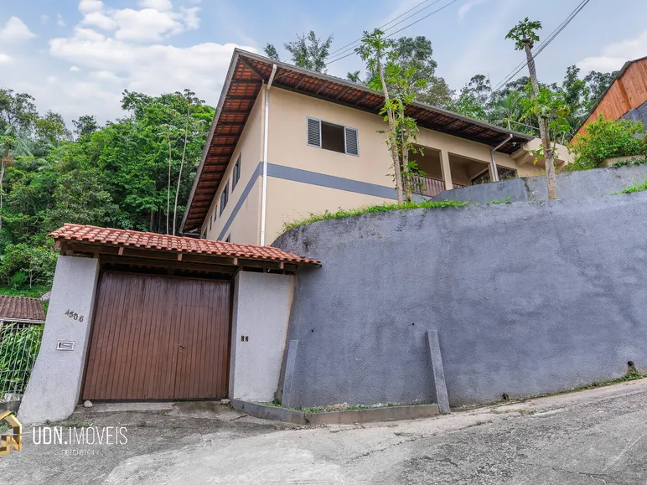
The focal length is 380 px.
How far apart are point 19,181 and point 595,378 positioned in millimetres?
31777

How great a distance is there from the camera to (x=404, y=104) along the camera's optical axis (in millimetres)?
11606

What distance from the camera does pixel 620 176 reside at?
10831 millimetres

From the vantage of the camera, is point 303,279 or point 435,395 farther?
point 303,279

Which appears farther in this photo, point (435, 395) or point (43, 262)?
point (43, 262)

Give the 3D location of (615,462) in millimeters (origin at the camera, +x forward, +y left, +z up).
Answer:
(3538, -2696, -2034)

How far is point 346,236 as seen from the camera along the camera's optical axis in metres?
8.21

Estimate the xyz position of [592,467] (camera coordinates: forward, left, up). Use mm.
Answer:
(3522, -2468, -2071)

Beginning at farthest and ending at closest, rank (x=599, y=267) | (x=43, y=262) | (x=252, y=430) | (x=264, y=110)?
(x=43, y=262), (x=264, y=110), (x=599, y=267), (x=252, y=430)

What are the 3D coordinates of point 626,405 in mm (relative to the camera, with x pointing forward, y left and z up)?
(4939, -3904, -2105)

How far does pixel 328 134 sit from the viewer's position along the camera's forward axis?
12.1 m

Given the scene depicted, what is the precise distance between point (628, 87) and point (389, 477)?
19.7m

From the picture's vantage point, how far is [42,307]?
13.0 metres

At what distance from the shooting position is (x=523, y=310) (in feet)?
22.9

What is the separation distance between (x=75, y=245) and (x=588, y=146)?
46.7 ft

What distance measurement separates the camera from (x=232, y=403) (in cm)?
750

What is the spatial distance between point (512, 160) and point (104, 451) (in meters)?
16.4

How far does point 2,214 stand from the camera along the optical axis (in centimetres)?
2388

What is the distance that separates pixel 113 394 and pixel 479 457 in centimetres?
639

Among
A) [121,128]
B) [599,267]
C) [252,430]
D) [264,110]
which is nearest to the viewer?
[252,430]

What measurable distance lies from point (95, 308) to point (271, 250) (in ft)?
11.9

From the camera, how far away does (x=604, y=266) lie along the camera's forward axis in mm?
7188

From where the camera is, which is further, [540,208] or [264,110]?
[264,110]
